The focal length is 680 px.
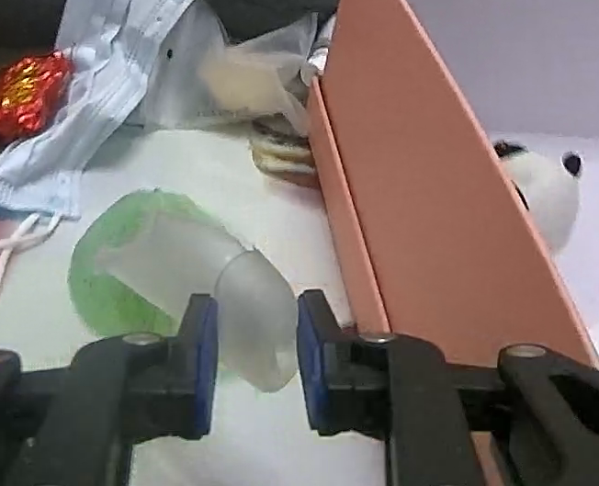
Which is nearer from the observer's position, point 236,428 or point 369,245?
point 236,428

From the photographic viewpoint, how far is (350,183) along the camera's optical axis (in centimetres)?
30.5

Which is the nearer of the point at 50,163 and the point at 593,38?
the point at 50,163

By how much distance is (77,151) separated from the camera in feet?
1.026

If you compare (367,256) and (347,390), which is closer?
(347,390)

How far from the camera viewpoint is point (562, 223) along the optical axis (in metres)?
0.290

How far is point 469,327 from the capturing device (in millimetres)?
199

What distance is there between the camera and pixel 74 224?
0.976ft

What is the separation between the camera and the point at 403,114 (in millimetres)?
247

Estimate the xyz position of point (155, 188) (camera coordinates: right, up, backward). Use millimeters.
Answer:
(-69, 26, -325)

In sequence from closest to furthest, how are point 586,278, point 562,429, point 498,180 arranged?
point 562,429 → point 498,180 → point 586,278

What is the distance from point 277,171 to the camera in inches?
13.84

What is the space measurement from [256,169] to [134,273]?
0.634ft

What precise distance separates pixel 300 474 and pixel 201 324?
146 millimetres

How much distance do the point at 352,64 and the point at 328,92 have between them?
3.7cm

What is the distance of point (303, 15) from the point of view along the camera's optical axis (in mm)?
373

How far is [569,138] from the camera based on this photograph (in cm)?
42.1

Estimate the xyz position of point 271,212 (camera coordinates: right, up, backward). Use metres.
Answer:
(-0.014, 0.015, -0.330)

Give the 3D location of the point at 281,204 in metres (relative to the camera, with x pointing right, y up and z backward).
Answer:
(-0.009, 0.019, -0.336)

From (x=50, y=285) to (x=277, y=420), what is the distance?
10.8 centimetres

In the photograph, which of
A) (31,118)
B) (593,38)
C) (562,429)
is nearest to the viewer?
(562,429)

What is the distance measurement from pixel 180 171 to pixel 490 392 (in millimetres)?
268

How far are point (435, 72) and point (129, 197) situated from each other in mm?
162
